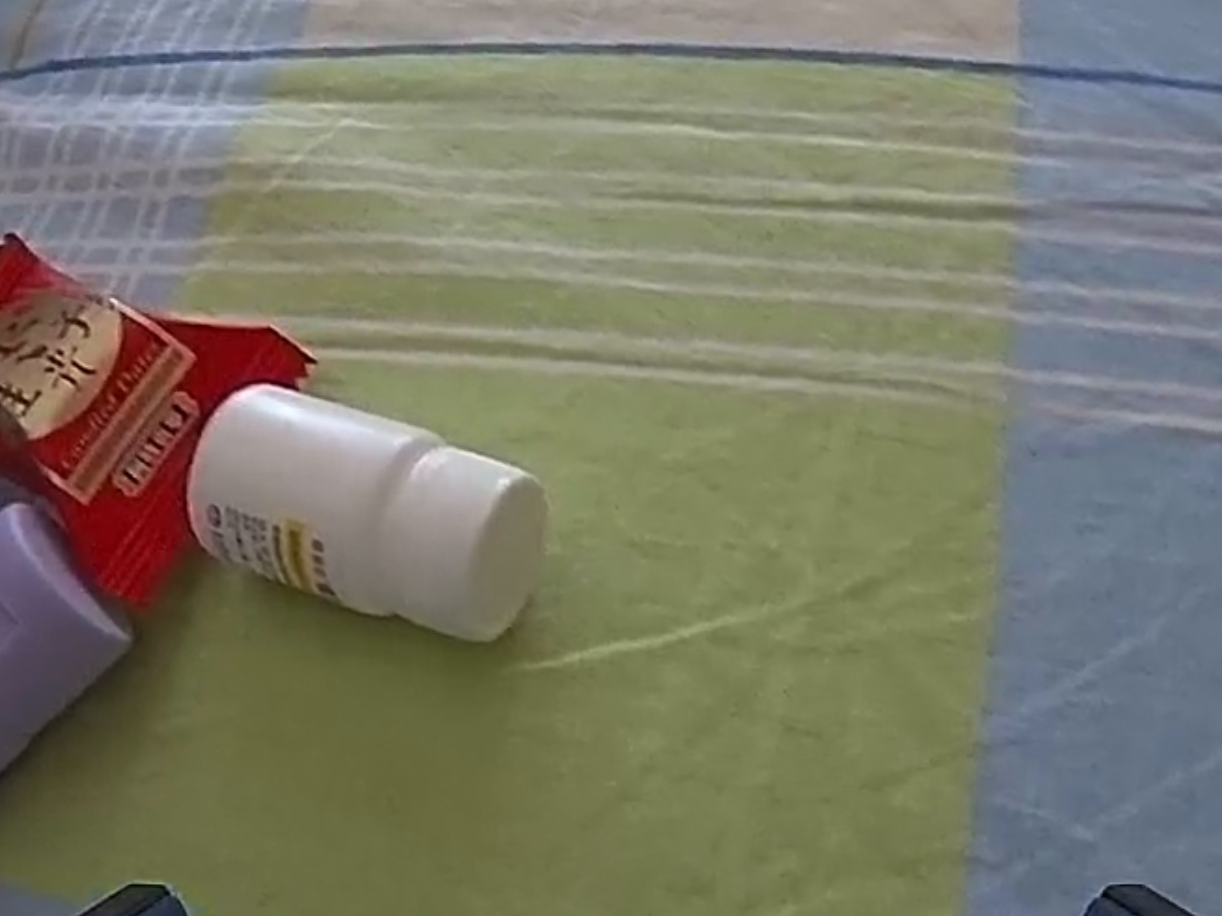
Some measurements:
Question: Tell me which way the white pill bottle should move sideways to be centred in the frame.
Answer: Right

Question: Compared to the red snack packet, is the white pill bottle more to the left or to the right in this photo?
Answer: Right

Question: Is the white pill bottle narrow enough for a 1 centimetre grip? Yes or no?
Answer: No

